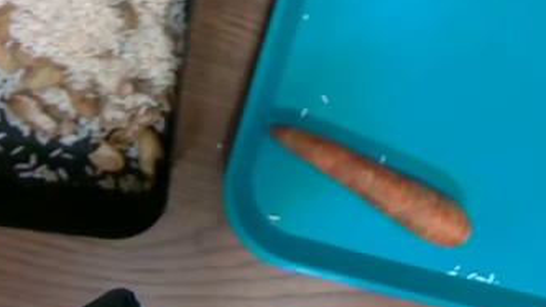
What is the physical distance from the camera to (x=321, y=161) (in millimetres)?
281

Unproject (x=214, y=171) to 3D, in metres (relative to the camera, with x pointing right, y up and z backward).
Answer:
(-0.031, -0.010, -0.301)

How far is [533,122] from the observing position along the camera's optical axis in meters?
0.290

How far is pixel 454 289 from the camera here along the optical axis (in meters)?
0.310

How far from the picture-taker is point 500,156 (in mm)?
296

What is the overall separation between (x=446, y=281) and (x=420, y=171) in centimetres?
7.1

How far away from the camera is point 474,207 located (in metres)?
0.304

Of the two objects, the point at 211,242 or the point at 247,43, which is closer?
the point at 247,43

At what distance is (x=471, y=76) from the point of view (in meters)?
0.283

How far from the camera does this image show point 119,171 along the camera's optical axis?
0.295 meters

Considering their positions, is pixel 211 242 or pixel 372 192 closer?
pixel 372 192

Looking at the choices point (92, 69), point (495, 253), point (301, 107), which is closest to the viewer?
point (92, 69)

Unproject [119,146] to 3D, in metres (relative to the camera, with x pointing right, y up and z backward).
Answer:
(-0.078, 0.004, -0.291)

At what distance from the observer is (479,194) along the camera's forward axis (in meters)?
0.302

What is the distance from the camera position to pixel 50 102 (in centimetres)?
28.2

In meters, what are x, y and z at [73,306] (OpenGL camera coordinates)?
(-0.110, -0.086, -0.322)

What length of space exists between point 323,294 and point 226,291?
0.057 meters

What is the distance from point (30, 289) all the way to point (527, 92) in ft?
0.981

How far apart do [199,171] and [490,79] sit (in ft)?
0.554

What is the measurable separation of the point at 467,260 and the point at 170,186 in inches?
7.03

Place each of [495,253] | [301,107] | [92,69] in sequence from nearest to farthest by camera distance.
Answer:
[92,69] < [301,107] < [495,253]

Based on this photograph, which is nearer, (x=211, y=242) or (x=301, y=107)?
(x=301, y=107)

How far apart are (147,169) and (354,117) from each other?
11.3 centimetres
